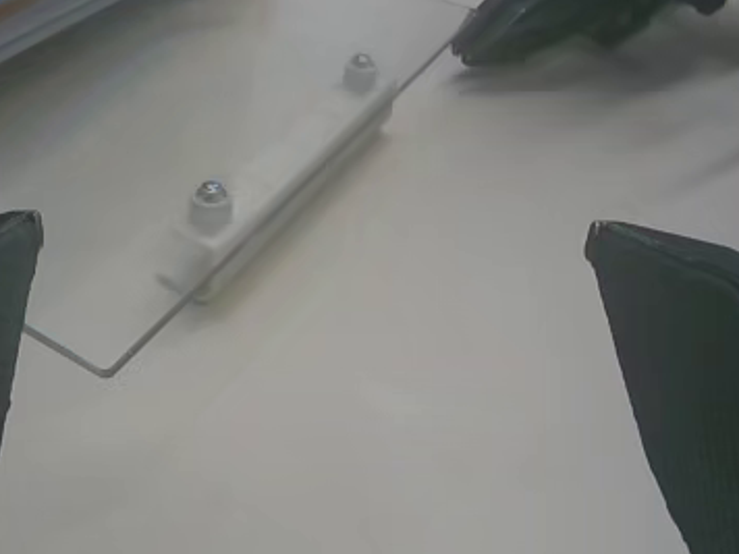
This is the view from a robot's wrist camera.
Which is at a greater distance from the camera, the spot at pixel (565, 32) or the spot at pixel (399, 291)?
The spot at pixel (565, 32)
Please report the distance between the lens and the spot at pixel (266, 54). (Unit: cm) No need to be exact. Spell it out.
Thirty-five centimetres
Estimate depth: the spot at pixel (252, 169). (Unit: cm) No need to be exact. Spell it out.
Twenty-eight centimetres
Guess how far the spot at pixel (310, 119) is from the lens. (Unit: cm) No need to be exact. Spell it out.
Thirty-one centimetres
please estimate depth for the spot at pixel (262, 268)
(Unit: cm) No need to be exact. Spell it out.
Twenty-six centimetres
Between the spot at pixel (399, 291) and the spot at pixel (341, 239), how far is it? (Unit: cm) No need to be exact. Spell it out.
Three centimetres
So how far is the spot at pixel (266, 54) from the spot at pixel (252, 169)? (Unit: cm) No need to be exact. Spell it out.
Ten centimetres
At what distance from the camera does the spot at pixel (341, 239) appear? (Unit: cm) No need to be exact. Spell it out.
Twenty-seven centimetres
